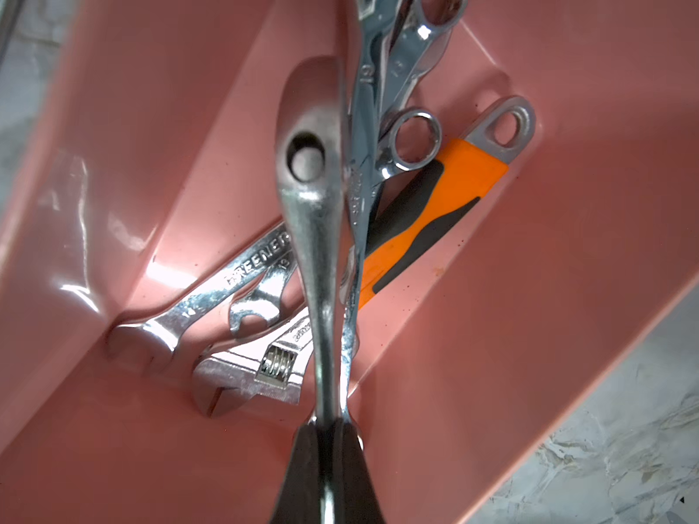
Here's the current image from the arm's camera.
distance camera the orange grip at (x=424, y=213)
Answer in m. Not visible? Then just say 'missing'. Approx. 0.132 metres.
